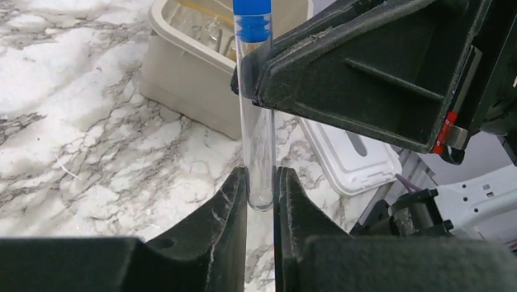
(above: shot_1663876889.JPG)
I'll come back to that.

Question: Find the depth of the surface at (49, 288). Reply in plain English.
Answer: The distance from the camera to the surface at (49, 288) is 1.3 in.

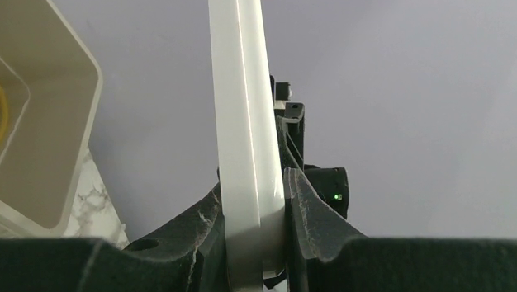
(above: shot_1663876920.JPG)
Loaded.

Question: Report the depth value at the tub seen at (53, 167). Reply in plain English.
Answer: From the viewpoint of this photo, the tub seen at (53, 167) is 16.9 in away.

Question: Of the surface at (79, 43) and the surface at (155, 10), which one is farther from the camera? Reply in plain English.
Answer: As for the surface at (155, 10) and the surface at (79, 43), the farther away is the surface at (155, 10).

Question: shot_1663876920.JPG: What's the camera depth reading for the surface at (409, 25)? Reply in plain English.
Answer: The distance from the camera to the surface at (409, 25) is 26.2 in.

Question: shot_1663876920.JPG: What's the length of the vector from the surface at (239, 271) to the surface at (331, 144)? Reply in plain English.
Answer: As the crow flies, the surface at (239, 271) to the surface at (331, 144) is 26.0 in.

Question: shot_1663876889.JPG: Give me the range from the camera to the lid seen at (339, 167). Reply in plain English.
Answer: The photo places the lid seen at (339, 167) at a depth of 24.8 in.

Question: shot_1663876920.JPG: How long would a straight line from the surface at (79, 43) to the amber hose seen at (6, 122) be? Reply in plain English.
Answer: Between the surface at (79, 43) and the amber hose seen at (6, 122), the distance is 5.7 in.

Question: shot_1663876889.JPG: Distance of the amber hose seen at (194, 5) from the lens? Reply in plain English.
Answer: In camera coordinates, the amber hose seen at (194, 5) has a depth of 24.0 in.

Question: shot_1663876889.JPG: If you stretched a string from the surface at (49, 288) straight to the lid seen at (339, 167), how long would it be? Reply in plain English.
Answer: The lid seen at (339, 167) lies at a distance from the surface at (49, 288) of about 24.4 in.

